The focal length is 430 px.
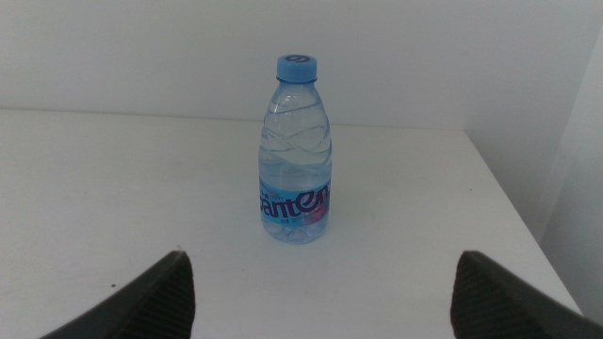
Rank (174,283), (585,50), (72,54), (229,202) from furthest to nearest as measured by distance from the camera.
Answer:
(72,54) → (585,50) → (229,202) → (174,283)

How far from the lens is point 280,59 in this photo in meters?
0.33

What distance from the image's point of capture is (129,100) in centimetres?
64.6

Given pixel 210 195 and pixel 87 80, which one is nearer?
pixel 210 195

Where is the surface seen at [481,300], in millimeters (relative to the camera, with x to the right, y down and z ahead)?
(43, 31, 102)

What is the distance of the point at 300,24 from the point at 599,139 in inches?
16.20

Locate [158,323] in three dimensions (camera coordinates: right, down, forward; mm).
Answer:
(-31, 34, 93)

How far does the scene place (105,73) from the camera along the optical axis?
62.6cm

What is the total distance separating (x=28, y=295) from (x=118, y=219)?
10.4 cm

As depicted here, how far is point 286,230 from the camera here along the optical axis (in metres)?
0.38

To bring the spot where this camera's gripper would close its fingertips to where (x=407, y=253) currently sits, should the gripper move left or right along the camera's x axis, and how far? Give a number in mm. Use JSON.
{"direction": "right", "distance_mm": 90}

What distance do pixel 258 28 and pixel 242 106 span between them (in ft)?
0.39

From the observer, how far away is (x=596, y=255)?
52.9 cm

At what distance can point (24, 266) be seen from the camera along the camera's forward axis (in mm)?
351

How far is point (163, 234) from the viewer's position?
39.7 centimetres

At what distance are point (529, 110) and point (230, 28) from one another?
1.440 feet

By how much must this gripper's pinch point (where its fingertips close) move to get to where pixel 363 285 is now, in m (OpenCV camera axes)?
(0.044, 0.065, 0.232)

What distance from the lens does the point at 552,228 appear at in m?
0.64

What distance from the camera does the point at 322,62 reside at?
0.60m

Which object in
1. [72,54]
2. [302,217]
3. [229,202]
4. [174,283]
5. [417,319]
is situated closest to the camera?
[174,283]

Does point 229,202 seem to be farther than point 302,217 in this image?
Yes

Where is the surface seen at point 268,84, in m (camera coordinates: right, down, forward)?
(-0.048, -0.123, 0.622)

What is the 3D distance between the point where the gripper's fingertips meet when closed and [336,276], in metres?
0.25

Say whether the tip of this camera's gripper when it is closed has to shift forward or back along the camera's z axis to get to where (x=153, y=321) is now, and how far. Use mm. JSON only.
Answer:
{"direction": "back", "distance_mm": 28}

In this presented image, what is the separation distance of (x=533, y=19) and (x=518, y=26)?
19 millimetres

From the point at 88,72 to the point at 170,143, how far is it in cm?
18.6

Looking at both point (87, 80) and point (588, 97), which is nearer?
point (588, 97)
